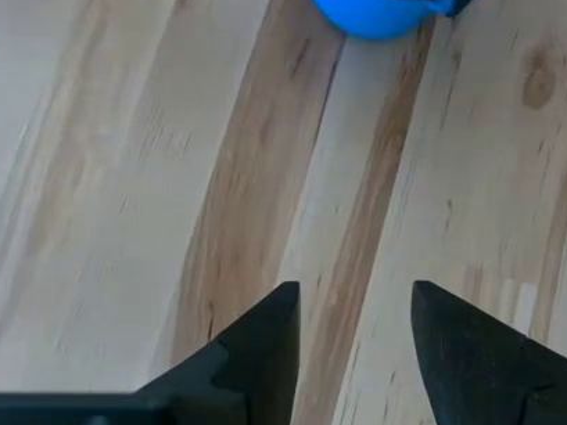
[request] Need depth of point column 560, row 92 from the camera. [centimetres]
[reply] 23.9
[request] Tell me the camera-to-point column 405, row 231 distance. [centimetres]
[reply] 22.3
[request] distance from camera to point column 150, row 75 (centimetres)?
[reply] 22.8
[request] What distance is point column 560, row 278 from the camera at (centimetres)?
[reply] 22.4
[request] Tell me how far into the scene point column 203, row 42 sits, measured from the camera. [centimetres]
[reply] 23.2
